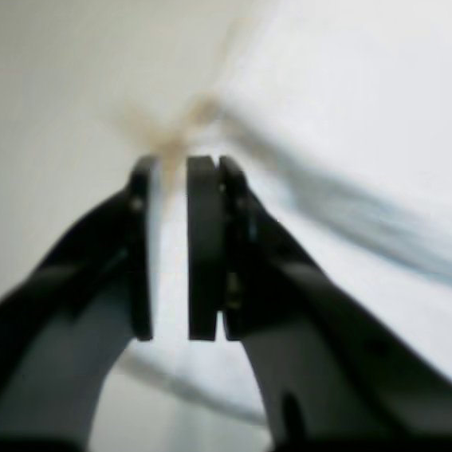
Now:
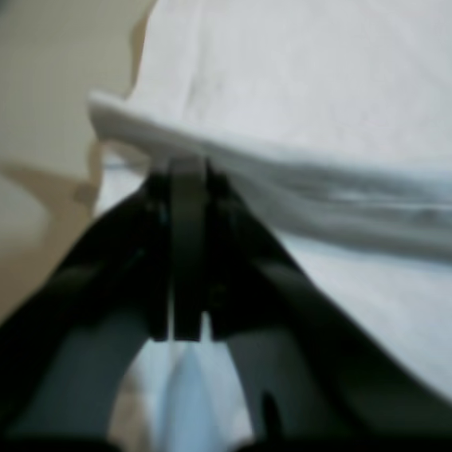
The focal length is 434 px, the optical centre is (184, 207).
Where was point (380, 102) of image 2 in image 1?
[405, 146]
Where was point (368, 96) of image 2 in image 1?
[399, 139]
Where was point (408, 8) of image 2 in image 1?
[448, 84]
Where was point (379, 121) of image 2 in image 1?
[400, 159]
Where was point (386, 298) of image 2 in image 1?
[367, 272]
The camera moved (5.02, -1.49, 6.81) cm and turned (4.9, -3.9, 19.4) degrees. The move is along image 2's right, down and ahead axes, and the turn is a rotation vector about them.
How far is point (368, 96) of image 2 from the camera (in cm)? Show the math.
Same point in image 1: (399, 139)
Lens distortion: small
Without the rotation = (399, 139) rotated by (-4.9, 3.9, -19.4) degrees = (403, 101)
Shift in x = 403 - 368 = 35 px
Pixels from centre = 403 - 184 = 219 px
Depth = (focal length * move right - pixels from centre * move ahead) / shift = (434 * 5.02 - 219 * 6.81) / 35 = (2178.68 - 1491.39) / 35 = 687.29 / 35 = 19.6 cm
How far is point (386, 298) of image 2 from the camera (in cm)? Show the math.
Same point in image 1: (367, 272)
Lens distortion: small
Without the rotation = (367, 272) rotated by (-4.9, 3.9, -19.4) degrees = (423, 240)
Shift in y = 240 - 298 = -58 px
Pixels from centre = 240 - 207 = 33 px
Depth = (focal length * move down - pixels from centre * move ahead) / shift = (434 * (-1.49) - 33 * 6.81) / (-58) = (-646.66 - 224.73) / (-58) = -871.39 / (-58) = 15.0 cm
